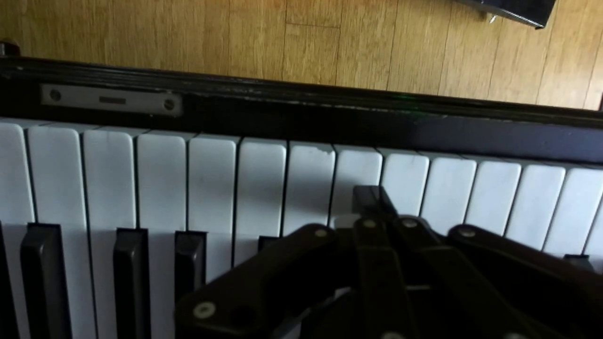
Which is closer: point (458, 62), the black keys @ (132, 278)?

the black keys @ (132, 278)

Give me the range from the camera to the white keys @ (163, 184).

16.3 cm

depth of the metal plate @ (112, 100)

17.2 cm

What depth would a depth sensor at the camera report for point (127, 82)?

17.4 cm

